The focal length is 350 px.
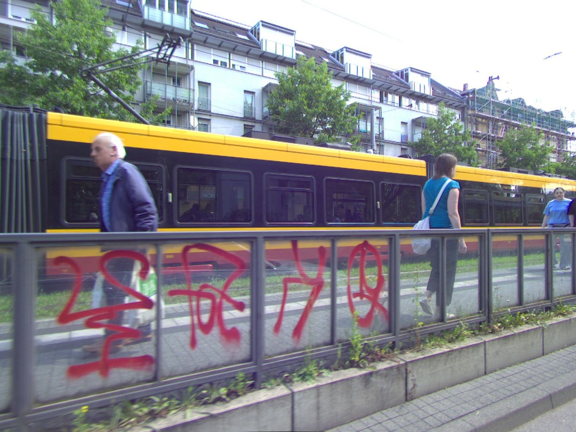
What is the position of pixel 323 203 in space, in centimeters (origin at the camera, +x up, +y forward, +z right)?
(33, 948, 94)

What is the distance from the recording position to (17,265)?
6.36 m

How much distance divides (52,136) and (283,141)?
16.2ft

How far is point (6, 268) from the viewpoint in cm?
616

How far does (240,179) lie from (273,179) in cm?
242

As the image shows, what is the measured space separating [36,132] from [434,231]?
696cm

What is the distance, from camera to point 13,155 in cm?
626

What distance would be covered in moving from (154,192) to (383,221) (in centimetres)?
869

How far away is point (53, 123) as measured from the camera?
6.65 m

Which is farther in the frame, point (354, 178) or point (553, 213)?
point (354, 178)

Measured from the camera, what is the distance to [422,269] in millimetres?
3828

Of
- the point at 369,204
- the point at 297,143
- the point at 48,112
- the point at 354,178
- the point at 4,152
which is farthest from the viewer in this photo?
the point at 369,204

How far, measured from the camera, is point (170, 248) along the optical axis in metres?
1.95

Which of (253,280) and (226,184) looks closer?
(253,280)

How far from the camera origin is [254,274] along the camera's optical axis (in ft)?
28.7

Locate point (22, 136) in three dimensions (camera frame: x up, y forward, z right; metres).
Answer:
(1.37, 6.38, -4.78)

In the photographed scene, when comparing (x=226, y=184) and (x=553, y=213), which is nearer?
(x=553, y=213)

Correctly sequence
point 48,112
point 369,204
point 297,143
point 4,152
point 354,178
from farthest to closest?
1. point 369,204
2. point 354,178
3. point 297,143
4. point 48,112
5. point 4,152

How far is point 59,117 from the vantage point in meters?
6.74

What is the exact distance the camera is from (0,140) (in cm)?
623

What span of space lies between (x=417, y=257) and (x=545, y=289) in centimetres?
157

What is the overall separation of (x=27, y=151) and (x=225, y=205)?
17.2ft

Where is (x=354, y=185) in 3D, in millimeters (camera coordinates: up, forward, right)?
(1070, 13185, 2467)
